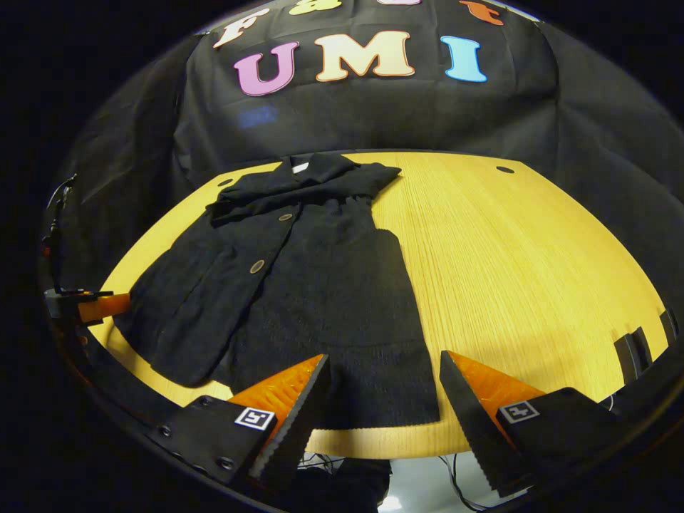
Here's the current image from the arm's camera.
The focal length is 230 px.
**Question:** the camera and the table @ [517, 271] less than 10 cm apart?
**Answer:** no

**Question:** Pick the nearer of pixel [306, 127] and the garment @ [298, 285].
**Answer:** garment @ [298, 285]

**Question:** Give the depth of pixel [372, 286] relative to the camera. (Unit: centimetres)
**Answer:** 22.8

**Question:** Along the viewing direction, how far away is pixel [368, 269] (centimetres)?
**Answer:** 24.6

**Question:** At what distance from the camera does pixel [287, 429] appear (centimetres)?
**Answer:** 6.5

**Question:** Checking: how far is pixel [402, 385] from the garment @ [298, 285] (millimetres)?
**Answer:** 151

